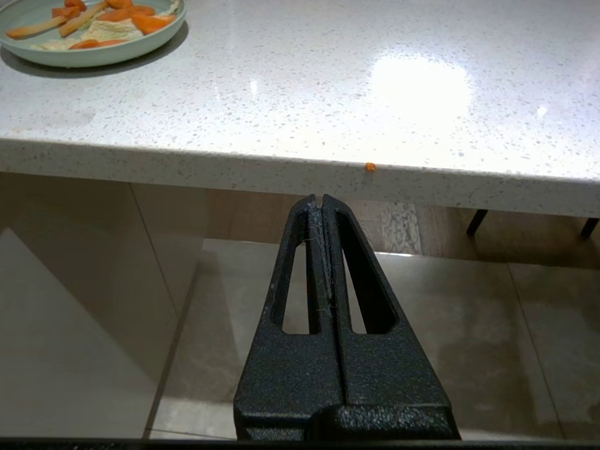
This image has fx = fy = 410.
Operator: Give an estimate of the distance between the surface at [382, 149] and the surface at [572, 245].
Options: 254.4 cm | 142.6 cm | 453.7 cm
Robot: 142.6 cm
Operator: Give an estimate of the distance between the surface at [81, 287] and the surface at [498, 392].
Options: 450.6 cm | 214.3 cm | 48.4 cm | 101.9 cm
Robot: 101.9 cm
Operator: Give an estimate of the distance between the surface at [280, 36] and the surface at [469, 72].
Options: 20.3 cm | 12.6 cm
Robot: 20.3 cm
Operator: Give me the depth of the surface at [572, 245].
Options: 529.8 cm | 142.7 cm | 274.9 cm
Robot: 142.7 cm
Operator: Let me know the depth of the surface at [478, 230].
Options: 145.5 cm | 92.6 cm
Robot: 145.5 cm
